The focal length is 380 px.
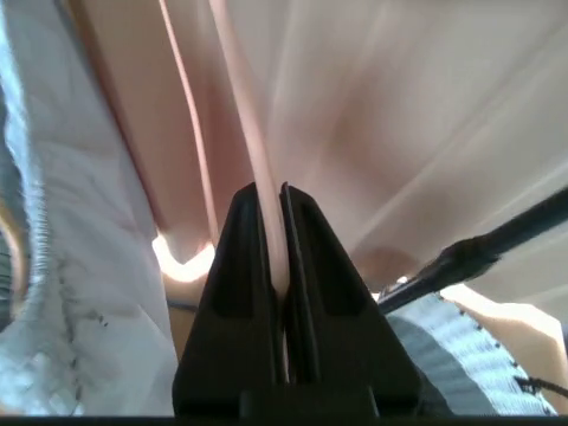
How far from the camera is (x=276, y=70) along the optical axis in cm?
53.5

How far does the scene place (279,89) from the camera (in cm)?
56.9

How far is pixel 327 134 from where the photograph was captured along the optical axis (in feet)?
2.138

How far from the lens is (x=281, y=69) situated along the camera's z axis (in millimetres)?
533

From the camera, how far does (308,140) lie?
0.672m
